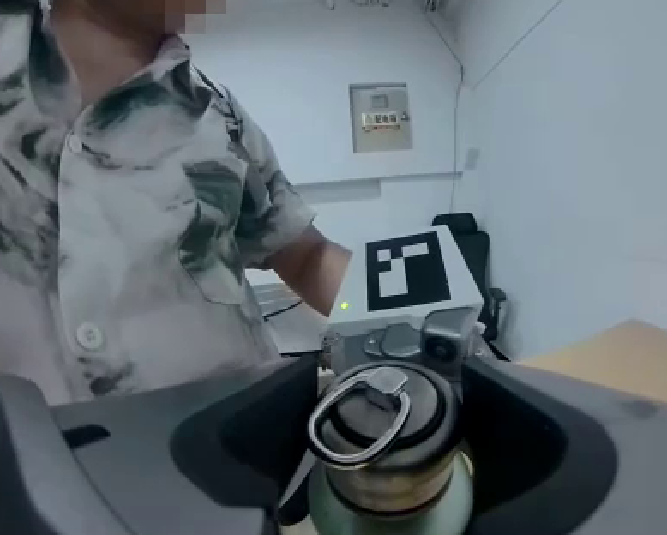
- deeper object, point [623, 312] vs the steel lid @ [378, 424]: point [623, 312]
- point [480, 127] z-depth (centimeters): 152
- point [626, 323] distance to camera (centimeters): 55
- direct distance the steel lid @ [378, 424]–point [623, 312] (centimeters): 122
